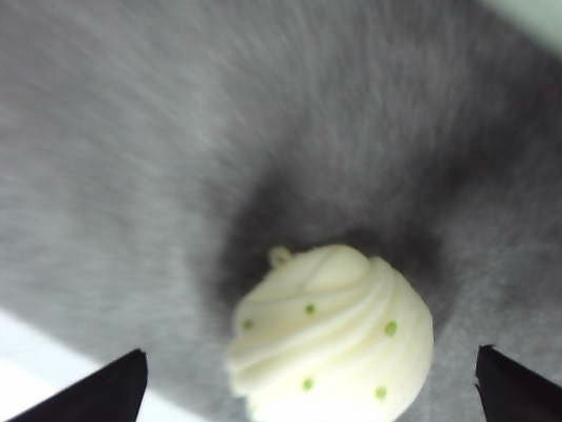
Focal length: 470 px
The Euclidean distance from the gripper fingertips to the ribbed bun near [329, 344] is 0.008 metres.
